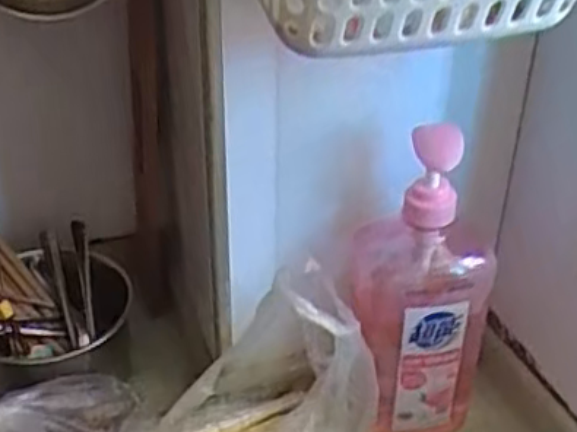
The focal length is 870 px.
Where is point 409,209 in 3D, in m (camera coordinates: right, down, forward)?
(0.085, -0.004, 0.635)

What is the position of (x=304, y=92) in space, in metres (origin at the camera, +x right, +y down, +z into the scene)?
(0.010, -0.084, 0.612)

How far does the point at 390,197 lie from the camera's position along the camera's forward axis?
2.237 feet

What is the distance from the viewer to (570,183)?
0.695 meters

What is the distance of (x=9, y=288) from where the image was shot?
0.761 metres

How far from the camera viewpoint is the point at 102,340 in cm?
69.9

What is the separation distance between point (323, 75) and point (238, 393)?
0.273 meters

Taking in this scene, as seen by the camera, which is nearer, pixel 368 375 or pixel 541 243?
pixel 368 375

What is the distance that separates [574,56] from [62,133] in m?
0.539

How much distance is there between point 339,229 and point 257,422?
0.568 feet

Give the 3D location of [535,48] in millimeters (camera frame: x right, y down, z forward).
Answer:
(167, -113, 629)

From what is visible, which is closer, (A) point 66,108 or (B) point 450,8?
(B) point 450,8

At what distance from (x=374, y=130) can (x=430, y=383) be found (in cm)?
20.0

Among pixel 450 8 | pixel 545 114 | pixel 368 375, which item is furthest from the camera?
pixel 545 114

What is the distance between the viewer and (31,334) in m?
0.735

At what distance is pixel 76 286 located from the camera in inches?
32.52

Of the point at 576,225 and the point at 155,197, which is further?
the point at 155,197

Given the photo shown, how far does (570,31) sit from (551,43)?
14 mm

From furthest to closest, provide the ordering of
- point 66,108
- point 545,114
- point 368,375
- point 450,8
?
point 66,108 → point 545,114 → point 368,375 → point 450,8

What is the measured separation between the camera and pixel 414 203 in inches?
24.85

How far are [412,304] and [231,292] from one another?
0.469 feet

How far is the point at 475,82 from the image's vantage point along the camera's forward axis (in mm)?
640

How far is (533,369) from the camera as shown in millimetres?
750
